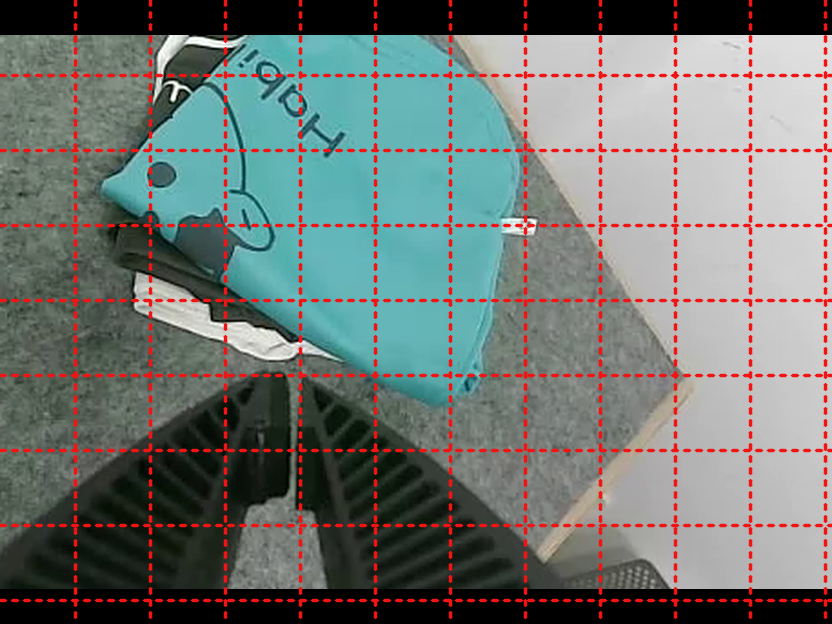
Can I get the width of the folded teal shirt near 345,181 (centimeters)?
Around 13.9 centimetres, I'd say.

